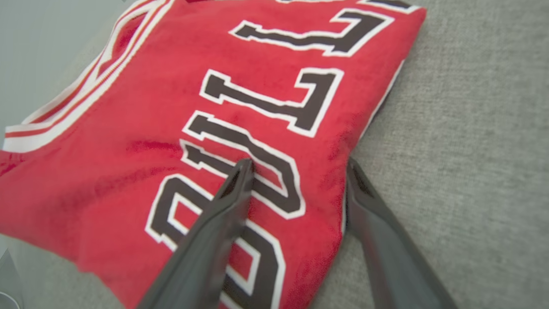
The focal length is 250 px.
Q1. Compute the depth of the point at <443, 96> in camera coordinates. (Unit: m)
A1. I'd say 0.089 m.

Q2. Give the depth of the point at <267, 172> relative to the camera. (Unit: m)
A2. About 0.095 m from the camera.

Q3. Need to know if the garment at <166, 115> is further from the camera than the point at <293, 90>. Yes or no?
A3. yes

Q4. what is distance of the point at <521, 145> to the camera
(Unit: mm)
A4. I'd estimate 72 mm.

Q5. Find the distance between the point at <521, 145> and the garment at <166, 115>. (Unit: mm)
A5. That's roughly 137 mm.

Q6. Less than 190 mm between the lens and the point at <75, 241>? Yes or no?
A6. yes

